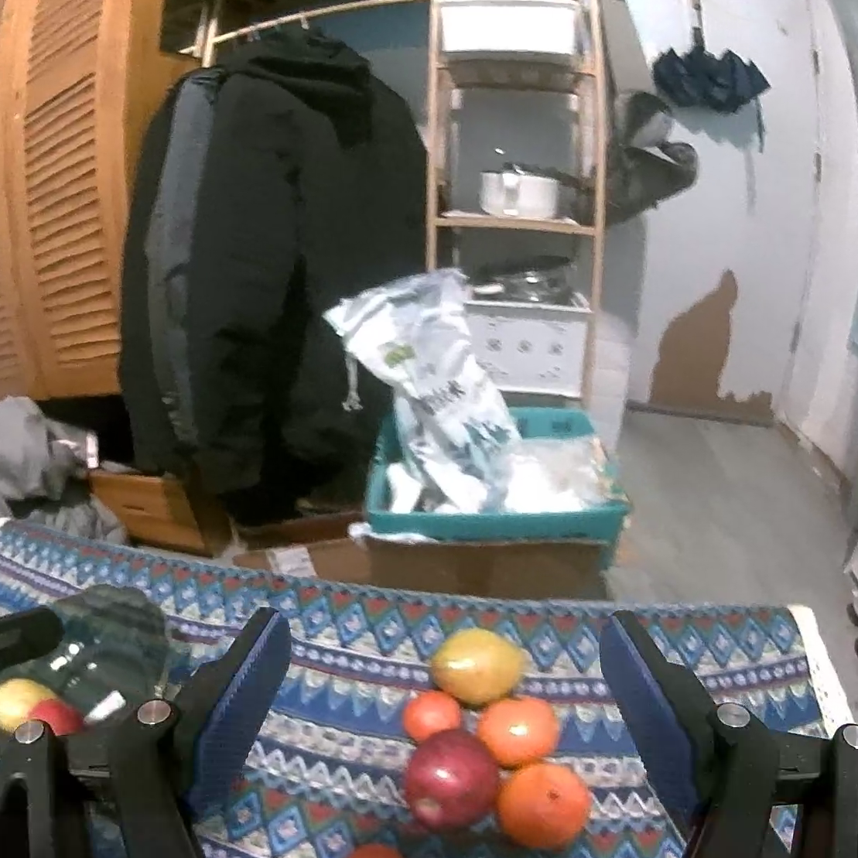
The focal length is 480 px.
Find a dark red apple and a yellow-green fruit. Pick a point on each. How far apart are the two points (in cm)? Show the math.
Dark red apple: pixel (450, 776), depth ≈ 27.4 cm
Yellow-green fruit: pixel (476, 664), depth ≈ 35.1 cm
Offset across the image ≈ 5.7 cm
Depth offset = 35.1 - 27.4 = 7.7 cm
Total distance = √(offset across the image² + depth offset²) = √(5.7² + 7.7²) = 9.6 cm
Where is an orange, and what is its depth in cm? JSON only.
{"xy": [545, 800], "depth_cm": 26.8}
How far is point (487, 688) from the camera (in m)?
0.350
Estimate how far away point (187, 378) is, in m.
0.649
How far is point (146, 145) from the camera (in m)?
0.525
